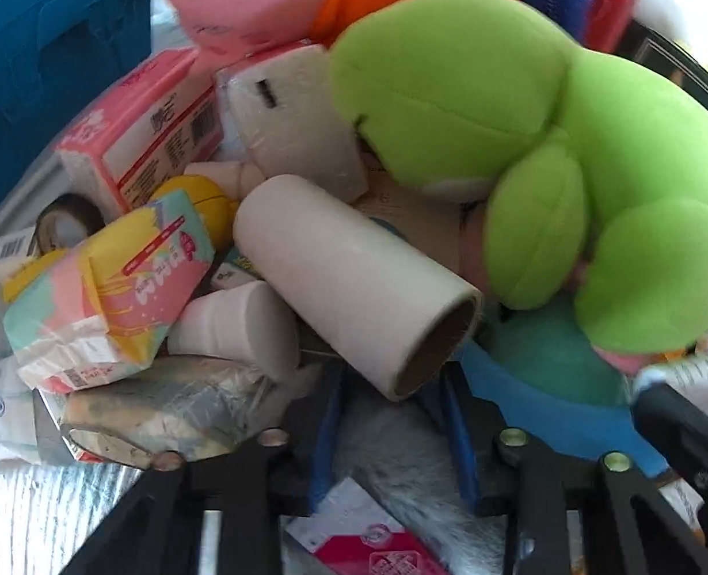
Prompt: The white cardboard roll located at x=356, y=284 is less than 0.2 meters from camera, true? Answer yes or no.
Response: yes

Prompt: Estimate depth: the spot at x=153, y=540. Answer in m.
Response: 0.047 meters

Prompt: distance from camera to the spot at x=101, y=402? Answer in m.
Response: 0.104 meters

